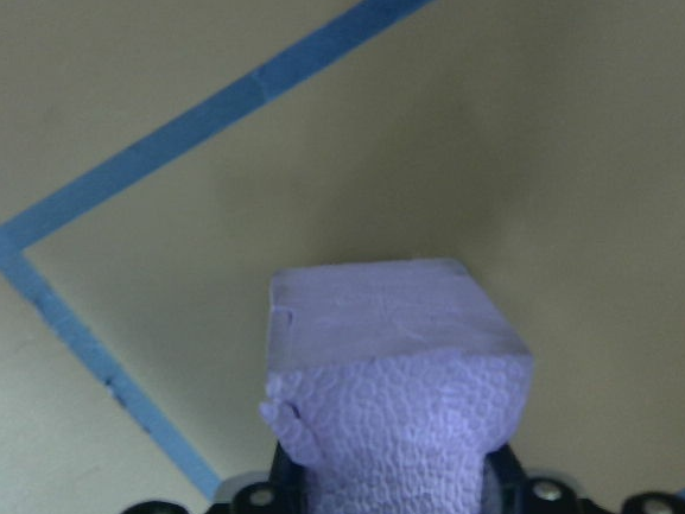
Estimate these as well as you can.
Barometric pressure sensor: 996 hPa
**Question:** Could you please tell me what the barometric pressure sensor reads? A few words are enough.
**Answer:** 996 hPa

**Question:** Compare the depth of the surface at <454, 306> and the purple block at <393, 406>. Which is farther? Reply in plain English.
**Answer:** I'd go with the surface at <454, 306>.

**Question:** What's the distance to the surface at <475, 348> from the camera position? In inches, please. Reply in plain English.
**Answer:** Maybe 4.7 inches.

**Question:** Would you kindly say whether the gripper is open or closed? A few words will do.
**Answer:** Partly open, around an object

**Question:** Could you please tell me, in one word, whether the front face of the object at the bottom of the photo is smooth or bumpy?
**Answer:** Bumpy

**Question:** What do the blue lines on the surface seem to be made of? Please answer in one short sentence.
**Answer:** They seem to be made of strips of blue adhesive tape.

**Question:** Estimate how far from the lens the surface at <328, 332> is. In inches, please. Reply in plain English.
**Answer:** It's about 5.1 inches away.

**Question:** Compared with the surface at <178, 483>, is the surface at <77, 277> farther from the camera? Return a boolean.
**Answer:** False

